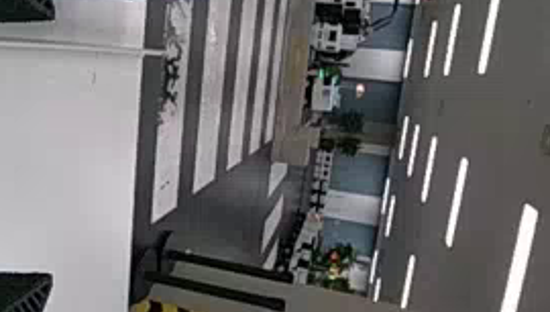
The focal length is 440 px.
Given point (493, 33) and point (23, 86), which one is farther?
point (493, 33)

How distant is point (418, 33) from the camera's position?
510.12 inches

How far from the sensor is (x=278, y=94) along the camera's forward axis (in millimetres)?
6663

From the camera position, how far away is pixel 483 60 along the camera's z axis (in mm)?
6127

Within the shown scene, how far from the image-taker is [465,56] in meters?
7.238

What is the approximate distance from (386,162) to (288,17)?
396.57 inches

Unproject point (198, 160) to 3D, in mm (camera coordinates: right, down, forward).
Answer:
(-608, 32, 3438)

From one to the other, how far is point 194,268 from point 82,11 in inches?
119.60

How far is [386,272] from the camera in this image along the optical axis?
38.574ft

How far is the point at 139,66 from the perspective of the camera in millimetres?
708

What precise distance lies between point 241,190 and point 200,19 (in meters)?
2.502

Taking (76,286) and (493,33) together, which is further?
(493,33)

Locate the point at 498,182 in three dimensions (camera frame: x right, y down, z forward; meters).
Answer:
(2.333, 0.277, 5.003)

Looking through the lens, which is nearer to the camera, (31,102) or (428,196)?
(31,102)

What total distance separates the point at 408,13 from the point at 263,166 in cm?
1062.7

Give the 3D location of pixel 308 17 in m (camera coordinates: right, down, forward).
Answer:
(0.542, -2.341, 7.529)

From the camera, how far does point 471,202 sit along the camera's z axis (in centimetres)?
581.4

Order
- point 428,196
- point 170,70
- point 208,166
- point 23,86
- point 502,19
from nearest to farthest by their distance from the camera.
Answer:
point 23,86 → point 170,70 → point 208,166 → point 502,19 → point 428,196

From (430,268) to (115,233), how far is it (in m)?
7.448

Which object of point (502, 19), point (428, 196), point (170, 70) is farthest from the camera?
point (428, 196)

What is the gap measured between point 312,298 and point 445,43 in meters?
7.236

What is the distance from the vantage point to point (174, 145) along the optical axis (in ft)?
9.487

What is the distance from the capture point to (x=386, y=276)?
11662mm
